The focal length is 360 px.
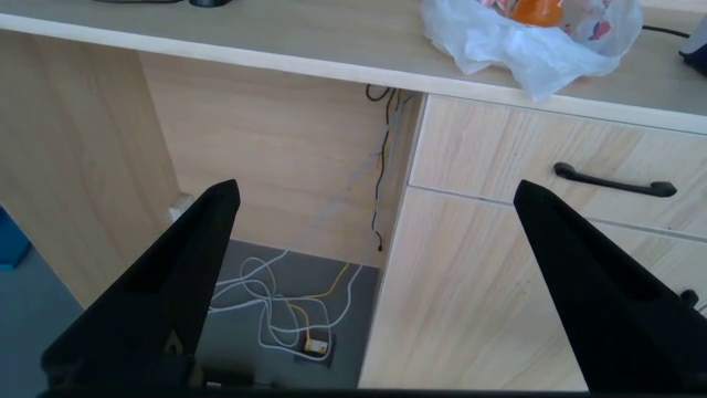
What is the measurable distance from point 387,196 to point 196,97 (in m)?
0.626

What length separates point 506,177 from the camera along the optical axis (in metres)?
0.463

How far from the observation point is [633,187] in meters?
0.419

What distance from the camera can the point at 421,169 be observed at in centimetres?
47.9

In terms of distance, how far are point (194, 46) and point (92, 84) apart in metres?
0.648

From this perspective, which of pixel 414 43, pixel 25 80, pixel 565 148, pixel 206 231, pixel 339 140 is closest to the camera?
pixel 206 231

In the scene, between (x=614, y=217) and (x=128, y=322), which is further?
(x=614, y=217)

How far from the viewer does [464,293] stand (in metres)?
0.632

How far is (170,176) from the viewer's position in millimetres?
1245

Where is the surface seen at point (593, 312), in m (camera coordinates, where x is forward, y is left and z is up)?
(0.090, -0.058, -0.026)

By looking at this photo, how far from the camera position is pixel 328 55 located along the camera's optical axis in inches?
16.29

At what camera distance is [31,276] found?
1.341 metres

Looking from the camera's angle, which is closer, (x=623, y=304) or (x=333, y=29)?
(x=623, y=304)

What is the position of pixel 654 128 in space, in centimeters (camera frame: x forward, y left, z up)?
(39.1, -31.8, 8.1)

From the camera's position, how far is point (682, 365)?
0.223 ft

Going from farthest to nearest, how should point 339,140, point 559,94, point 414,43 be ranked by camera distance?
point 339,140
point 414,43
point 559,94

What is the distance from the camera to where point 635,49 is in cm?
52.1

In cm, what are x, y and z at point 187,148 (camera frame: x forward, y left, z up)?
(117.8, 53.4, 17.9)

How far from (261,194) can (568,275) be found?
121.6 cm

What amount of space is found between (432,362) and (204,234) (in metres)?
0.820

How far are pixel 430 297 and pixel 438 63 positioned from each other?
0.407 metres

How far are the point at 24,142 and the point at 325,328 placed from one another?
3.018 feet

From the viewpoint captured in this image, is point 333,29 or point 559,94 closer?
point 559,94
